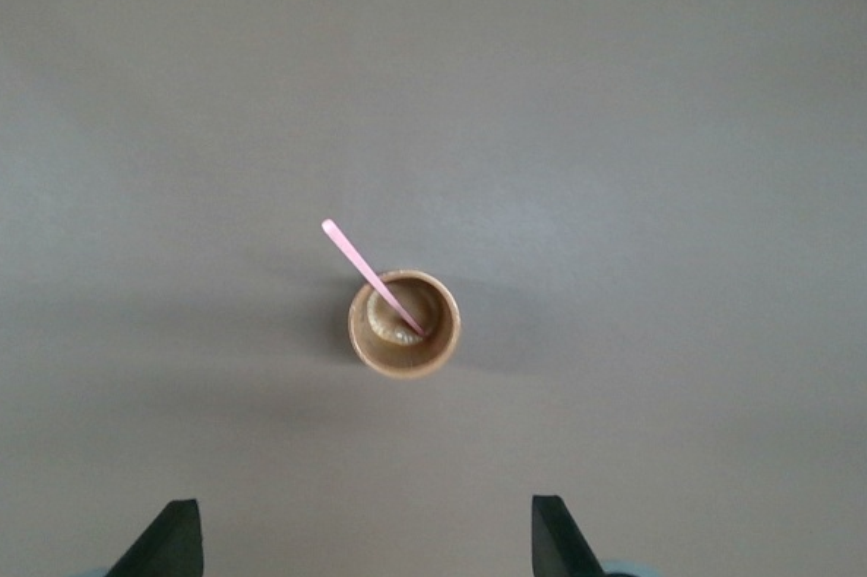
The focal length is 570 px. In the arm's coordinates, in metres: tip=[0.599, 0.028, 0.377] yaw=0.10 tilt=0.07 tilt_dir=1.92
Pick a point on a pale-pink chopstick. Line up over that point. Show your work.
Pale-pink chopstick: pixel (373, 278)
Spot straight below the gripper: (393, 361)
Gap right in the image ≈ -0.013 m
Gap up in the image ≈ 0.065 m
Image right, in the arm's axes = (cos(yaw), sin(yaw)) = (cos(0.10), sin(0.10)) = (0.995, 0.100)
Image up, in the arm's axes = (-sin(yaw), cos(yaw)) = (-0.100, 0.995)
Move = gap right · image right + gap up · image up = -0.013 · (0.995, 0.100) + 0.065 · (-0.100, 0.995) = (-0.019, 0.063) m
Goal = tip + move = (0.599, 0.028) + (-0.019, 0.063) = (0.580, 0.091) m
Distance to move = √((-0.019)² + 0.063²) = 0.066 m
Already lined up (within 0.02 m)? 0.066 ≥ 0.02, so no
